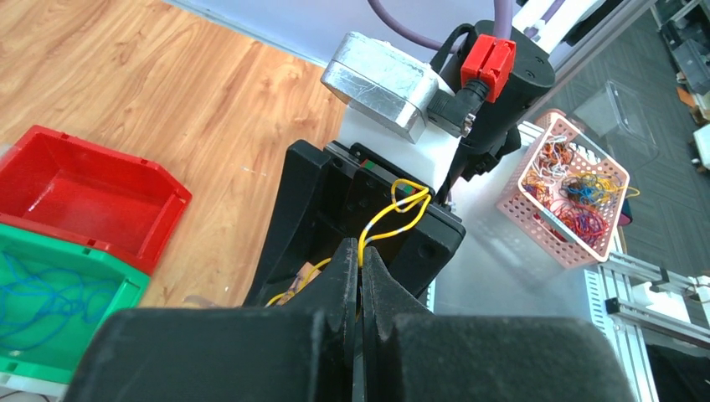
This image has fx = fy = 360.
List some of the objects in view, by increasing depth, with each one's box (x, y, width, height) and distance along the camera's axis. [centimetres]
- green plastic bin: [0, 224, 149, 160]; 38.1 cm
- blue cable: [0, 252, 118, 99]; 41.1 cm
- red plastic bin: [0, 126, 192, 149]; 46.1 cm
- pink plastic basket: [496, 113, 133, 156]; 67.4 cm
- blue cable: [566, 186, 33, 19]; 77.1 cm
- clear plastic box: [573, 80, 86, 93]; 110.4 cm

